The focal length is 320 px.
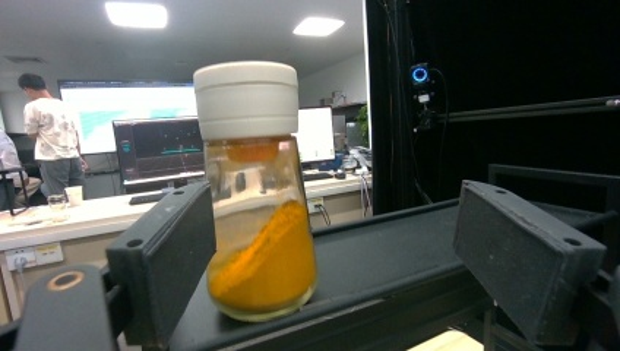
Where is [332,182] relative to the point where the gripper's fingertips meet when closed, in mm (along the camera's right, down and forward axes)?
(108, 23, 1531)

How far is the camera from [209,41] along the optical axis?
4.343 metres

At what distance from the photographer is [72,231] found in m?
1.181

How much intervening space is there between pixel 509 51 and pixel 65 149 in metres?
3.514

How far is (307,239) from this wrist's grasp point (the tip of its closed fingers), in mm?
62

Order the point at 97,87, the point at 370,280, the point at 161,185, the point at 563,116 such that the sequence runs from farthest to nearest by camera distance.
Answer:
the point at 97,87, the point at 161,185, the point at 563,116, the point at 370,280

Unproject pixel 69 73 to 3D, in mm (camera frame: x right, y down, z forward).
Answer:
(-3378, -1440, 4432)

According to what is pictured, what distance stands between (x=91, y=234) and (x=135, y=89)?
295.3cm

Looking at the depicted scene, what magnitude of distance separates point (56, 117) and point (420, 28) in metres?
3.219

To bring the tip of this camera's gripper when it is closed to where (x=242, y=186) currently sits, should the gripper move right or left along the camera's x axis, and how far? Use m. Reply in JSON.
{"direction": "left", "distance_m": 0.041}

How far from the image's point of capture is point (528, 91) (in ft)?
2.939

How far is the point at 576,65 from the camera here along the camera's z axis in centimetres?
78.8

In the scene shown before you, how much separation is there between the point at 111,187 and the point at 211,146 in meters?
4.382

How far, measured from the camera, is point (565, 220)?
0.845ft

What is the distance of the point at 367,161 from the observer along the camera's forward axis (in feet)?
5.796

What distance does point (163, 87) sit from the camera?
3.702 metres

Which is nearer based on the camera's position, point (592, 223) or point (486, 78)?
point (592, 223)

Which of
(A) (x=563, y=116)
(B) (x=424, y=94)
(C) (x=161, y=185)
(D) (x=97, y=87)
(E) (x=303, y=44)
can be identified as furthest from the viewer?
(E) (x=303, y=44)

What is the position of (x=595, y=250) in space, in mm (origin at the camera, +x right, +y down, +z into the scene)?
(57, 15, 63)

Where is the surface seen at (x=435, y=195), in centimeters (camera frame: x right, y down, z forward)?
(50.1, 7.6, 127.0)

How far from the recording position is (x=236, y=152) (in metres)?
0.151

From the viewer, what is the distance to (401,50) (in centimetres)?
116.9

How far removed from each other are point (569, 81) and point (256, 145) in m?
0.977

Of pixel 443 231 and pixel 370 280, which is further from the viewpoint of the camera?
pixel 443 231

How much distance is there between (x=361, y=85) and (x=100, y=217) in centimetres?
447.4

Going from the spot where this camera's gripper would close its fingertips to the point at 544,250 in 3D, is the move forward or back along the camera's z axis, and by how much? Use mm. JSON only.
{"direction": "back", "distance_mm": 45}

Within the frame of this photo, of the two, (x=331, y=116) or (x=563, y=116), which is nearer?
(x=563, y=116)
